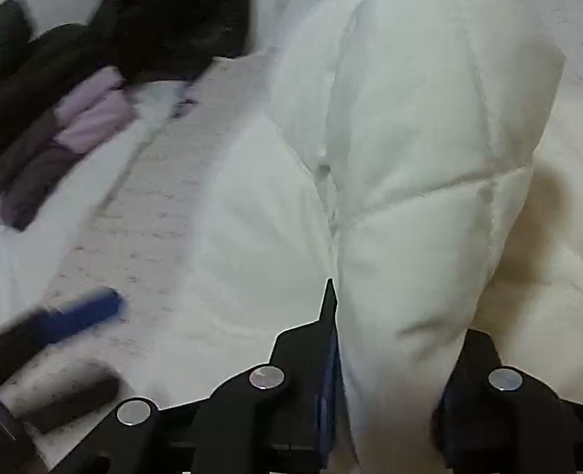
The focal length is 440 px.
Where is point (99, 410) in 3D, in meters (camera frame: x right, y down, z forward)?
(-0.072, 0.063, 0.140)

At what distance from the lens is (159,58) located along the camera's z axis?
0.823m

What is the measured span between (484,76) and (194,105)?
75.2 cm

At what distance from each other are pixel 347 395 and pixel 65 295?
0.612 metres

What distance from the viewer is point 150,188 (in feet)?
2.131

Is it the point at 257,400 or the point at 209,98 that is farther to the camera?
the point at 209,98

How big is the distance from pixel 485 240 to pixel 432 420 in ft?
0.135

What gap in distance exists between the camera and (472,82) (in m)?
0.086

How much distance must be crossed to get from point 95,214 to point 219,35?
0.413 metres

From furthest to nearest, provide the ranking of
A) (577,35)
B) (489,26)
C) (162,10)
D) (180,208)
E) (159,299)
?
(162,10)
(180,208)
(159,299)
(577,35)
(489,26)

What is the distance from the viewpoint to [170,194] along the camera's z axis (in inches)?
23.55

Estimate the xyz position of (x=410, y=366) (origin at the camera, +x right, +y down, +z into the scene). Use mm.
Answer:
(24, 27, 86)

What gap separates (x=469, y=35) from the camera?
3.43 inches

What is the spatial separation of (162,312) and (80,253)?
0.298 metres

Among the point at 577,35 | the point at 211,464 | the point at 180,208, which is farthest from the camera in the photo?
the point at 180,208

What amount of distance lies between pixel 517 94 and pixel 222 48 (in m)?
0.806

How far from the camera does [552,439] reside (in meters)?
0.060

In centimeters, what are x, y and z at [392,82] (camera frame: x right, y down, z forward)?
(2.2, -3.5, 9.4)

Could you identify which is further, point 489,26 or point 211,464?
point 489,26

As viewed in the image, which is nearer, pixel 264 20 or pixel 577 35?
pixel 577 35

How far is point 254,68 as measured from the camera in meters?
0.744

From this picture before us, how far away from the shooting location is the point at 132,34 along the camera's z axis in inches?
29.35

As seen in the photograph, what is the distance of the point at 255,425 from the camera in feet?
0.248
